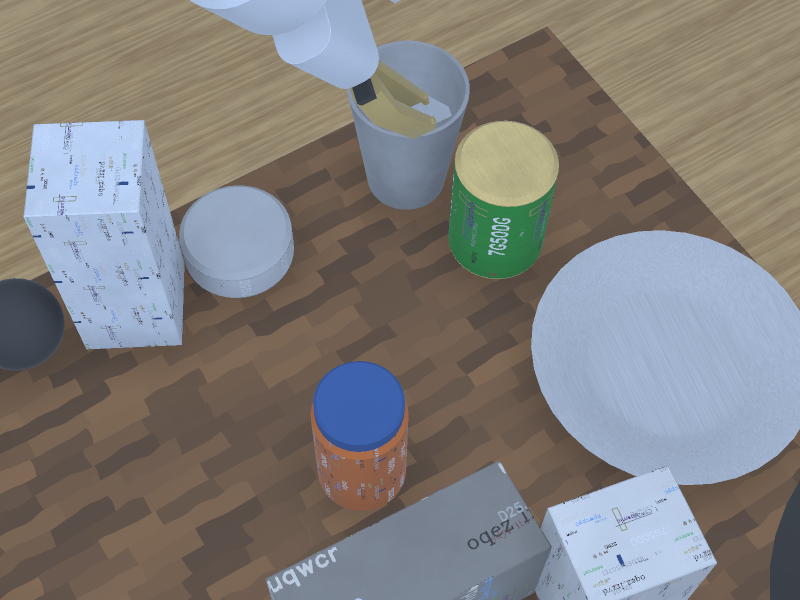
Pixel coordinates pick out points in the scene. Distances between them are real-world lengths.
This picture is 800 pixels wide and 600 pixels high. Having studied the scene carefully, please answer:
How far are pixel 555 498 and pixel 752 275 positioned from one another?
0.764 feet

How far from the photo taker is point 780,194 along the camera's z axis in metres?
1.750

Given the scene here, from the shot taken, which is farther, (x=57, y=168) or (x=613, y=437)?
(x=613, y=437)

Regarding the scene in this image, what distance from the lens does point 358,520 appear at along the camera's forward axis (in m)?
0.847

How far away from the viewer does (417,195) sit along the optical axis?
95.1cm

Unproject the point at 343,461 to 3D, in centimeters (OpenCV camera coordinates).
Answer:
(-3.6, 10.2, 76.7)

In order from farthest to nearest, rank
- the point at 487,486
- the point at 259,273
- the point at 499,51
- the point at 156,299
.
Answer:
the point at 499,51, the point at 259,273, the point at 156,299, the point at 487,486

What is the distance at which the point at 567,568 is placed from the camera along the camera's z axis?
71.9 centimetres

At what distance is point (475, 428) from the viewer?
0.881 meters

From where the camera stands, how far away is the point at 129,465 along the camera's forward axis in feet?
2.837

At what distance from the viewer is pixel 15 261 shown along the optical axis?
1.681 m

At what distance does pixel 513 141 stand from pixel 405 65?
11.5 cm

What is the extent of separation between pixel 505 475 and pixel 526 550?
4.9 cm

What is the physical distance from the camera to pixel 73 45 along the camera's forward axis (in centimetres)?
186.8

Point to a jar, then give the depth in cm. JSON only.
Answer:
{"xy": [360, 435], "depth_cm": 74.7}

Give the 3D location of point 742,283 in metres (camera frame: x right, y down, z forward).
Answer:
(0.260, -0.013, 0.924)

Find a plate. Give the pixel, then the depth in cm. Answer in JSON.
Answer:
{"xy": [670, 356], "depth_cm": 90.7}

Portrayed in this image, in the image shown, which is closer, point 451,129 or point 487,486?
point 487,486

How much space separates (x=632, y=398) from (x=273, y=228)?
0.969 ft
